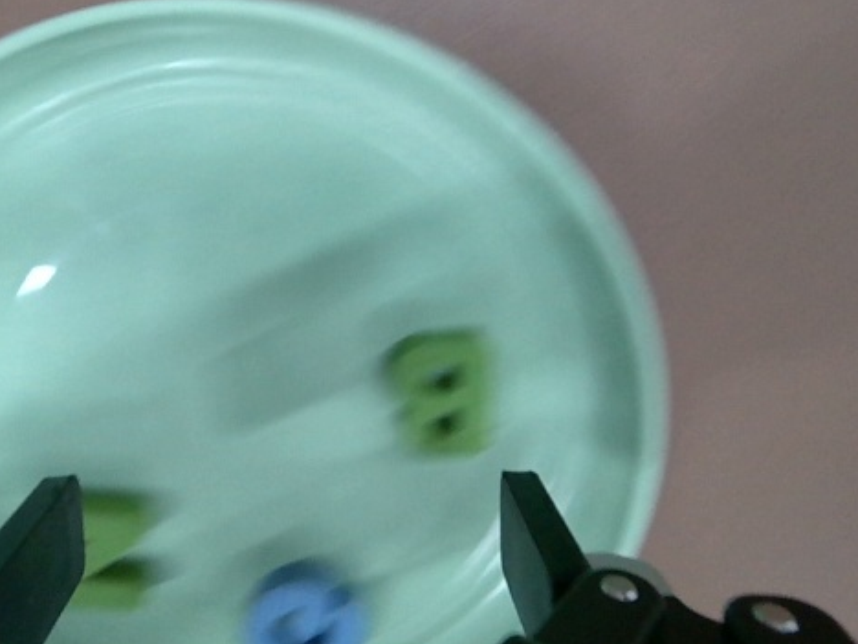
quick check: the mint green plate seen at (x=132, y=255) left or right of the tool tip Answer: Should be left.
Tell me how much farther the gripper must advance to line up with the mint green plate seen at (x=132, y=255). Answer: Approximately 0.5 inches.
Tell me whether the mint green plate seen at (x=132, y=255) is above or below the gripper axis in the wrist view, and how far. Answer: The mint green plate seen at (x=132, y=255) is 2.0 inches up.
